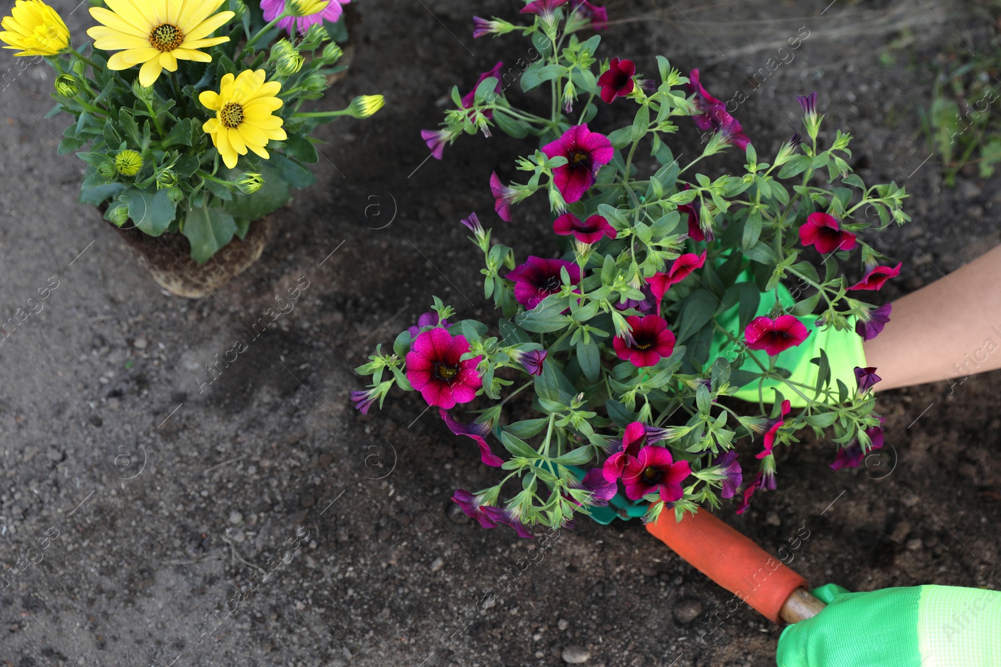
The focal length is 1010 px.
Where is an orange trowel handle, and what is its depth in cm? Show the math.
Location: (737, 564)
Opposite edges: (660, 516), (815, 614)
Size in pixels = √((815 − 660)² + (614 − 516)²) = 183 px
Physical size ≈ 13.0 cm
Distance from the camera = focal length × physical size / size in pixels = 1010 × 13.0 / 183 = 71.7 cm
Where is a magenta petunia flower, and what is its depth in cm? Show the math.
Location: (443, 368)
Opposite edges: (418, 334), (465, 402)
Size in pixels = √((465 − 418)² + (402 − 334)²) = 83 px
Physical size ≈ 4.8 cm
Distance from the camera = focal length × physical size / size in pixels = 1010 × 4.8 / 83 = 58.4 cm
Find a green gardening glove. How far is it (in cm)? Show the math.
Location: (793, 357)
Opposite edges: (715, 339), (865, 366)
Size in pixels = √((865 − 715)² + (366 − 339)²) = 152 px
Physical size ≈ 11.4 cm
Distance from the camera = focal length × physical size / size in pixels = 1010 × 11.4 / 152 = 75.8 cm
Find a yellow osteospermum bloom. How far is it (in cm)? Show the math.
Location: (243, 115)
Opposite edges: (231, 168), (253, 71)
Size in pixels = √((253 − 231)² + (168 − 71)²) = 99 px
Physical size ≈ 5.9 cm
Distance from the camera = focal length × physical size / size in pixels = 1010 × 5.9 / 99 = 60.2 cm
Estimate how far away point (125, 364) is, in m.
0.810
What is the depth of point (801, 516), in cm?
79.2
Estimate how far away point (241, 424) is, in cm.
79.6
